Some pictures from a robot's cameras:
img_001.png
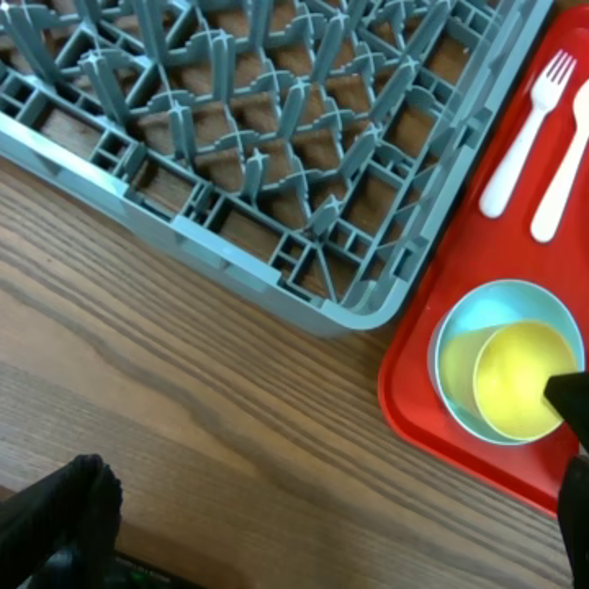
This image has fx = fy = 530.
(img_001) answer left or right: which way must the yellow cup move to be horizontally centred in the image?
left
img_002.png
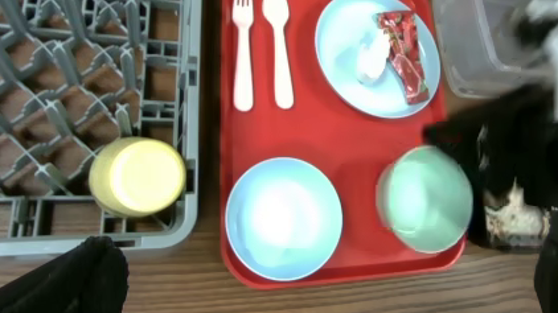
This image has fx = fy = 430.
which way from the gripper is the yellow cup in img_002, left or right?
left
